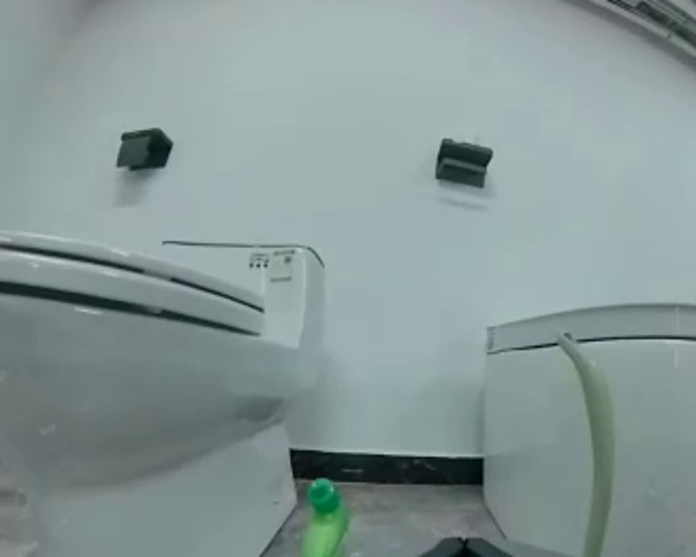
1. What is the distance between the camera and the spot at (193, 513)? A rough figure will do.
Depth: 0.37 m.
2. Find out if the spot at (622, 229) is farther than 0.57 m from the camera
Yes.
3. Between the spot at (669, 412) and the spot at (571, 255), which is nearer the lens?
It's the spot at (669, 412).
